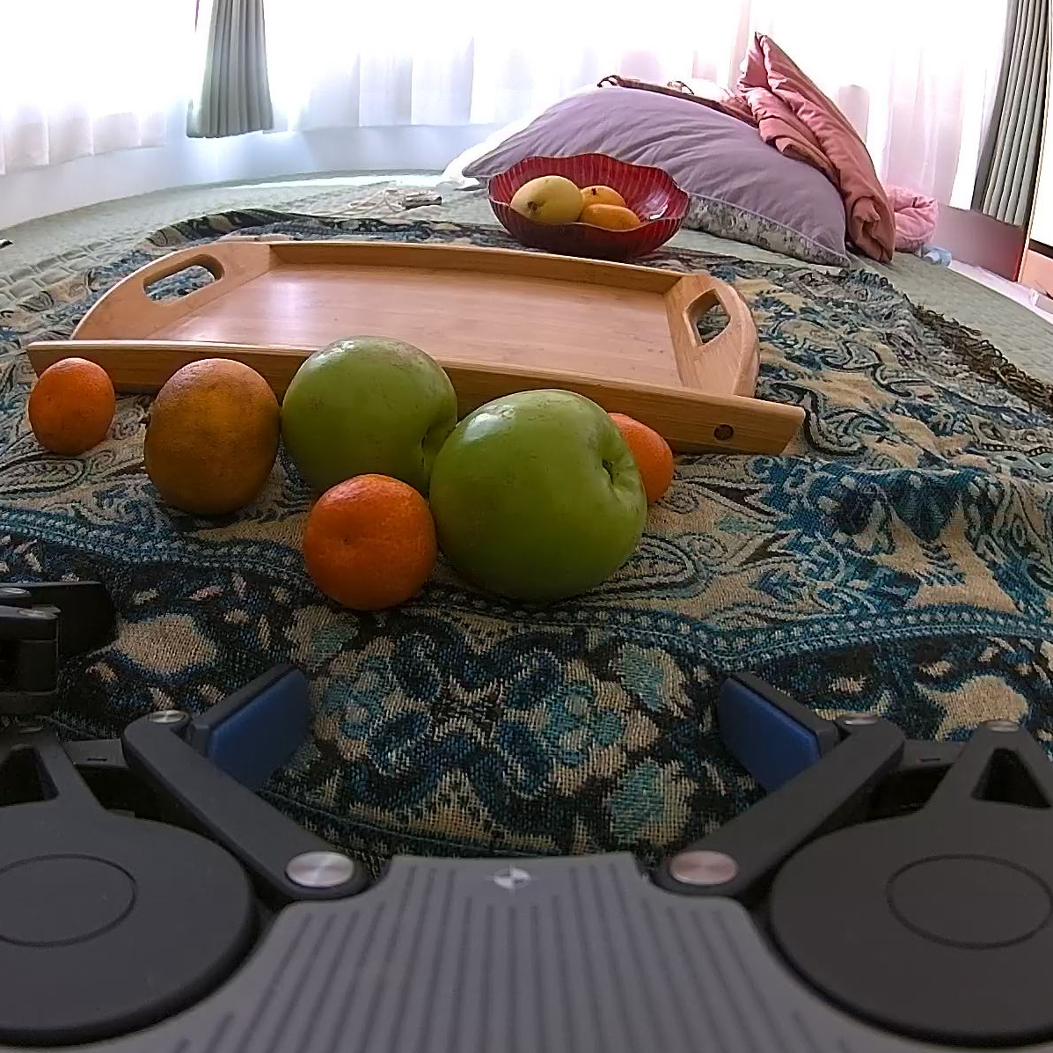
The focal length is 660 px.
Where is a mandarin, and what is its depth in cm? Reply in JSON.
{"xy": [369, 539], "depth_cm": 16.0}
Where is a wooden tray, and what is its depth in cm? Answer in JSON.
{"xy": [435, 315], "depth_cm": 36.8}
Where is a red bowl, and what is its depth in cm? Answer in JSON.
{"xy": [585, 201], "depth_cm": 64.9}
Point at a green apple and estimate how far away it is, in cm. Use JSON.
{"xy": [369, 425], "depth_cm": 19.2}
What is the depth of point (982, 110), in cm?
119.4
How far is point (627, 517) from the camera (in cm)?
16.5
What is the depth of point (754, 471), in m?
0.232
